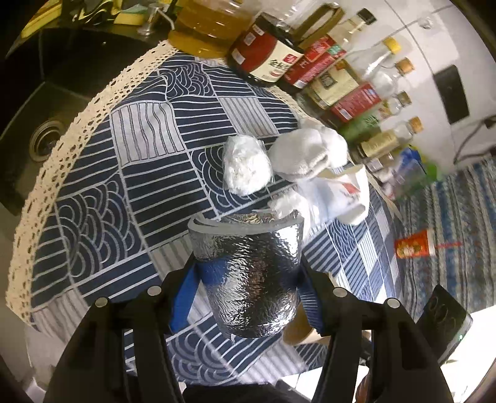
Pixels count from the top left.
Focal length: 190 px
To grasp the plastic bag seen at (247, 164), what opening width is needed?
About 4.3 centimetres.

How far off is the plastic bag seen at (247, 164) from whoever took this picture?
About 16.8 centimetres.

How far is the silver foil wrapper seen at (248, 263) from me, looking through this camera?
About 7.9 centimetres.

